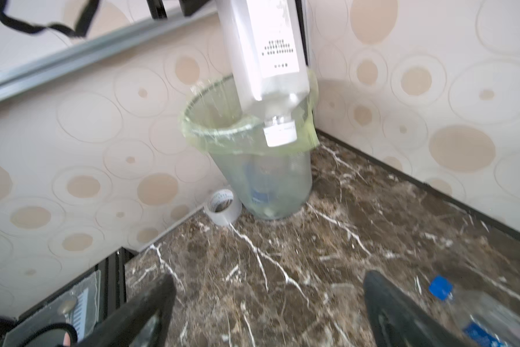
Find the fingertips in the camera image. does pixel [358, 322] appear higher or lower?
lower
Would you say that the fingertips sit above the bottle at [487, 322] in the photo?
yes
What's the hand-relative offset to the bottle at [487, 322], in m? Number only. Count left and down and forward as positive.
[-0.296, 0.201, 0.084]
